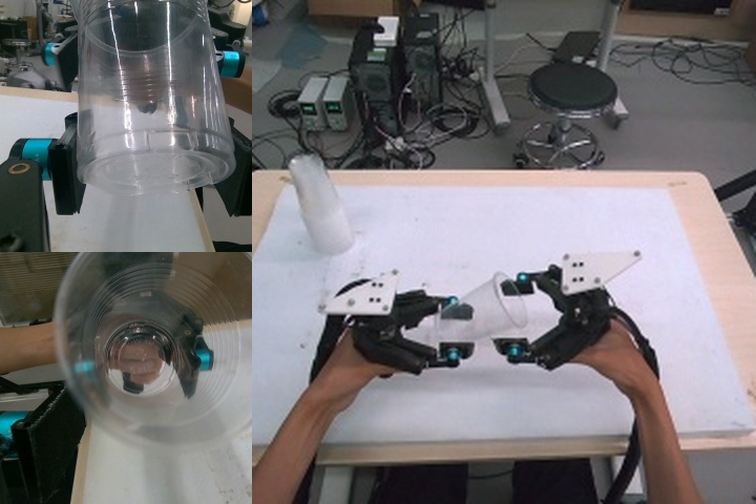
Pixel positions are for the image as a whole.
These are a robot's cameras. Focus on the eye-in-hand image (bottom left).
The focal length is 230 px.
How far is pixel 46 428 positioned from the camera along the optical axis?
0.243 feet

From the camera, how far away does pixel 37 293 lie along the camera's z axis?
2.39 meters

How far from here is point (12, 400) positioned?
1.59 meters

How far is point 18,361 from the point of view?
1.207 feet

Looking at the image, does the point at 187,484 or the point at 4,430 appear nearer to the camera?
the point at 4,430

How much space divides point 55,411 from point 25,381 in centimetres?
178.9

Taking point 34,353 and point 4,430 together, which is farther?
point 34,353

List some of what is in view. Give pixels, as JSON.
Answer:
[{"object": "clear cup", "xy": [169, 347]}]

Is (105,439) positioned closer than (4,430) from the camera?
No

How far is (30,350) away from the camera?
356 mm

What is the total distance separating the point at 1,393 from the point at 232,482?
171.7cm

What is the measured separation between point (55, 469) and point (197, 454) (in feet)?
0.73

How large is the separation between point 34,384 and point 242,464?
1599 millimetres

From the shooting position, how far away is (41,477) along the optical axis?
71 millimetres

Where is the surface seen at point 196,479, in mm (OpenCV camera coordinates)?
(76, 109, 237)

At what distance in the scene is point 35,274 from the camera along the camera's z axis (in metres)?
2.30

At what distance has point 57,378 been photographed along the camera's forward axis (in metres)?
1.72

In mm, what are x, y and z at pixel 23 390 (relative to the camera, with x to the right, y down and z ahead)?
(-684, 81, 1632)
